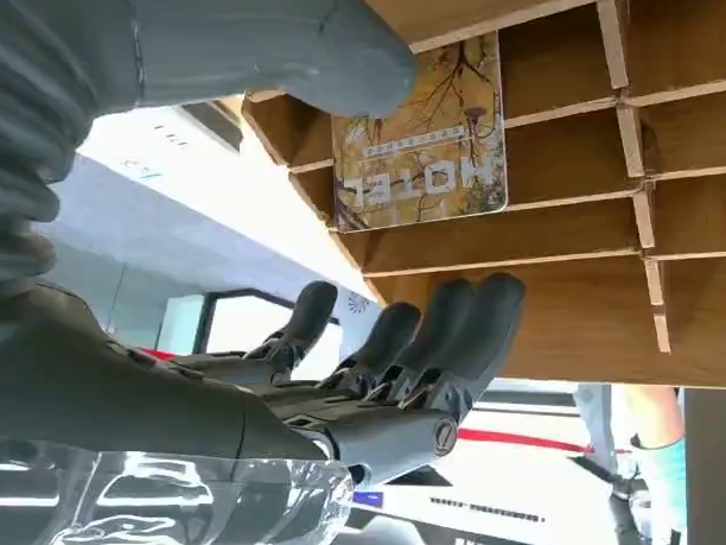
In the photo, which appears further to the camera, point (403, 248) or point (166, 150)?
point (166, 150)

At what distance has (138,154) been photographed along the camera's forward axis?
317mm

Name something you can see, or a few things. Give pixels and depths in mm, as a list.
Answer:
- printed hotel card (421, 133): 139 mm

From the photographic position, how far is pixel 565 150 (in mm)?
147

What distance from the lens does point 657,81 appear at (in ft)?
0.36

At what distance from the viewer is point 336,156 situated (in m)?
0.16

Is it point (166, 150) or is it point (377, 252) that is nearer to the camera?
point (377, 252)

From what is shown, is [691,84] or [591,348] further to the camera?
[591,348]

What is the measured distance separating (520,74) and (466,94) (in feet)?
0.05

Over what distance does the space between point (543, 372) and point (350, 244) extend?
0.302 ft

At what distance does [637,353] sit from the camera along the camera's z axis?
0.18 m

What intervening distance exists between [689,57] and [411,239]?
0.11 meters

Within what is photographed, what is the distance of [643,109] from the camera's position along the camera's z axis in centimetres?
13.2

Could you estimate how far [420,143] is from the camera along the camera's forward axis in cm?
13.9

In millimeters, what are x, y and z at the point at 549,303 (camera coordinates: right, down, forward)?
(78, 13, 209)

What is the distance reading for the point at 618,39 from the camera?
0.11 meters

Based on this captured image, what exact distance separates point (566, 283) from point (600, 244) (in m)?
0.06

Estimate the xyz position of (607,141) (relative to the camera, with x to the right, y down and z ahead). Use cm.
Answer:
(7.0, -3.7, 14.0)
